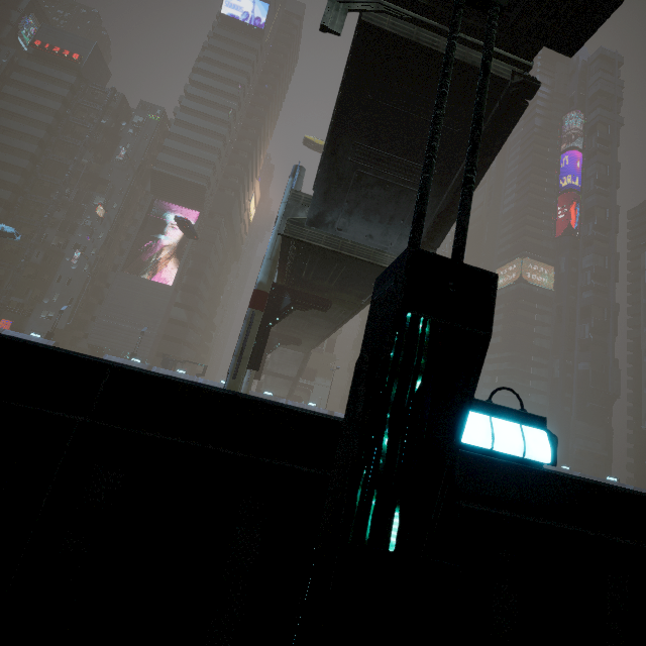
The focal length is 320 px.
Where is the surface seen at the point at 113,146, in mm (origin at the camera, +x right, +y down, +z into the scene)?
(-39960, -33605, 61625)

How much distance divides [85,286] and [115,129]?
30.0 metres

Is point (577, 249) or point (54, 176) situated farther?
point (577, 249)

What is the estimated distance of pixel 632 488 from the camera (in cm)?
3409

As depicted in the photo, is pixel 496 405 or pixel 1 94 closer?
pixel 496 405

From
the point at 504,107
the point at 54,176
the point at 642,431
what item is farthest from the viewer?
the point at 642,431

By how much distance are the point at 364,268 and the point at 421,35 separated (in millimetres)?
7536

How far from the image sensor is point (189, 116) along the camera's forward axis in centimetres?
5759

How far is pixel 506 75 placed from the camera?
337 inches

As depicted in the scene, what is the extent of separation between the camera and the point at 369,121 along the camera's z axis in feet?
31.2

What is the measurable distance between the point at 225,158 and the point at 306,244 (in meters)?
59.6

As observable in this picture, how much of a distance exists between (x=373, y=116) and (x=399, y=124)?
781 millimetres

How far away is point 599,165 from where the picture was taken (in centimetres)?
7588

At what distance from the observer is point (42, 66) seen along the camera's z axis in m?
56.1

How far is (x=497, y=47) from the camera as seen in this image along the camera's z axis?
8477 mm

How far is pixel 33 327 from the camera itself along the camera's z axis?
50188mm

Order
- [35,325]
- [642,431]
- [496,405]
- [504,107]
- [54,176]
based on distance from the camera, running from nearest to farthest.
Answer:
[496,405]
[504,107]
[35,325]
[54,176]
[642,431]

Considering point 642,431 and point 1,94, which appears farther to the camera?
point 642,431

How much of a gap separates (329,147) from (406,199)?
3040mm

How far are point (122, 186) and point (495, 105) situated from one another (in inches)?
2583

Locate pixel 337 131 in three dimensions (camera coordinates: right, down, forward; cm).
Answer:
(44, -579, 978)

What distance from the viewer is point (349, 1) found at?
25.9 ft

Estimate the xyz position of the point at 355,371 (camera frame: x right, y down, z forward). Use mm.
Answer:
(207, 309, 2037)
